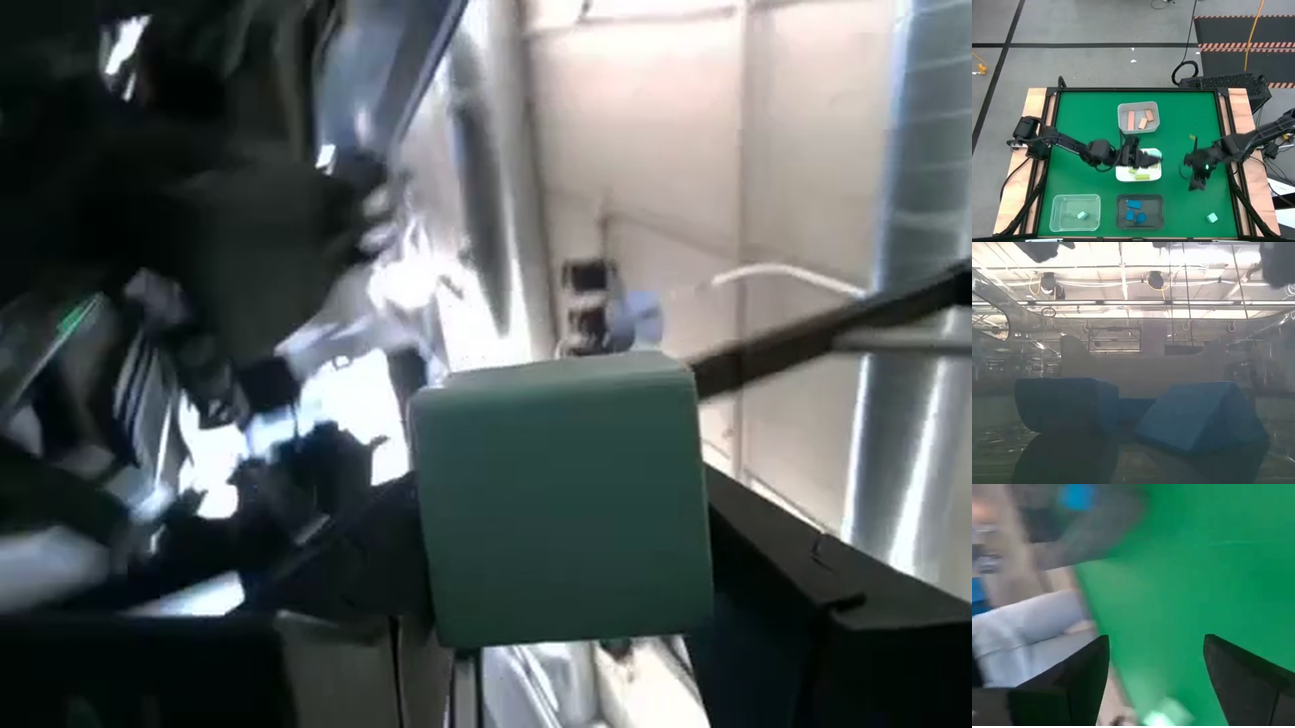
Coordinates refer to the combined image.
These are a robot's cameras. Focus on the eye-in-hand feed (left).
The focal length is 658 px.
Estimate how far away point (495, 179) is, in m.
3.643
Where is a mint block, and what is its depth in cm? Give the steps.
Location: (560, 496)
Edge pixels: (419, 513), (706, 488)
Size in pixels = sqrt((706 - 419)**2 + (513 - 488)**2) = 288 px
True size ~ 3.3 cm
Distance from the camera = focal length * true size / size in pixels = 658 * 3.3 / 288 = 7.5 cm
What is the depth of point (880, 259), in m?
1.477
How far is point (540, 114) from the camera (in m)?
3.532
